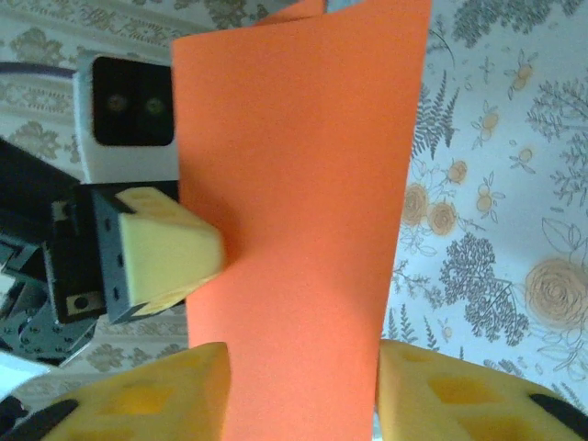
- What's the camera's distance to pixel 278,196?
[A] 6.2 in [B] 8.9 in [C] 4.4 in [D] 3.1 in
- C
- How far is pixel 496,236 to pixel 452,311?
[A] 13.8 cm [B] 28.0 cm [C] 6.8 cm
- C
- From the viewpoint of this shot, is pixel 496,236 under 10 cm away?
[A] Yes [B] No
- B
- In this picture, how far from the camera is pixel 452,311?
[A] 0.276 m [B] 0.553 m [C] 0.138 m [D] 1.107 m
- A
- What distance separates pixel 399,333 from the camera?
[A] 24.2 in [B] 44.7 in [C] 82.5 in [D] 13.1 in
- D
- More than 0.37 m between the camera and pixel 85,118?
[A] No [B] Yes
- A
